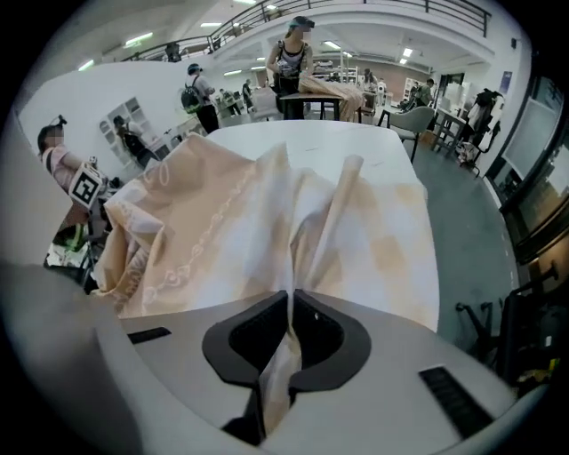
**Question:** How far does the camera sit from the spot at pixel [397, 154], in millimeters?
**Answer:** 216

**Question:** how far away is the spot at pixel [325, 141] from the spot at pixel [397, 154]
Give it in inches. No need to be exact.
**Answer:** 6

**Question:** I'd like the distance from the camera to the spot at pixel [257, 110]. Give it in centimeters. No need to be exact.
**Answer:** 211

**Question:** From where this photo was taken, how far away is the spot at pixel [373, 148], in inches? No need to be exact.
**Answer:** 9

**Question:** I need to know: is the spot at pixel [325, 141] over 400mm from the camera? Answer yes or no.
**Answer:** No.

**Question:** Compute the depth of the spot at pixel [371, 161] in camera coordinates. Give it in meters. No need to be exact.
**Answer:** 0.21

